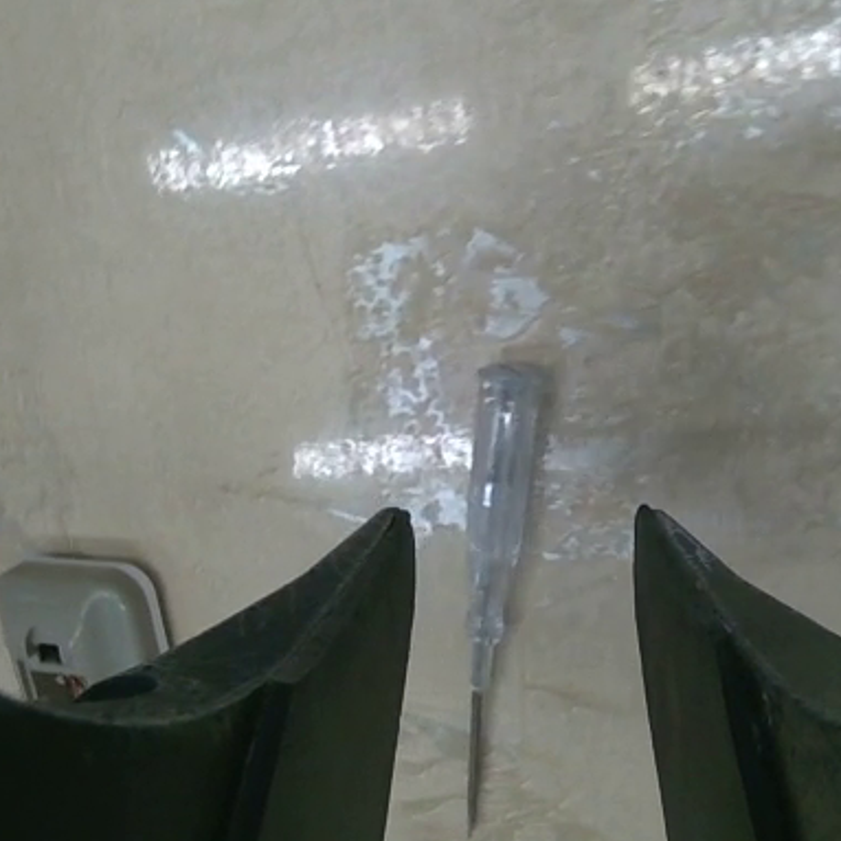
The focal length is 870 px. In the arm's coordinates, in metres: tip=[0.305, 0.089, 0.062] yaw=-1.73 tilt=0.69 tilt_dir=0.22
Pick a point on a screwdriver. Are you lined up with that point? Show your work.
Screwdriver: pixel (508, 387)
Spot straight below the gripper: (591, 446)
Gap right in the image ~ -0.019 m
Gap up in the image ~ 0.012 m
Image right, in the arm's axes = (cos(yaw), sin(yaw)) = (cos(-1.73), sin(-1.73)) = (-0.159, -0.987)
Image up, in the arm's axes = (-sin(yaw), cos(yaw)) = (0.987, -0.159)
Move = gap right * image right + gap up * image up = -0.019 * (-0.159, -0.987) + 0.012 * (0.987, -0.159) = (0.015, 0.017) m
Goal = tip + move = (0.305, 0.089) + (0.015, 0.017) = (0.320, 0.106) m
Distance to move = sqrt(0.015**2 + 0.017**2) = 0.023 m
Lined up (within 0.02 m)? 0.023 >= 0.02, so no
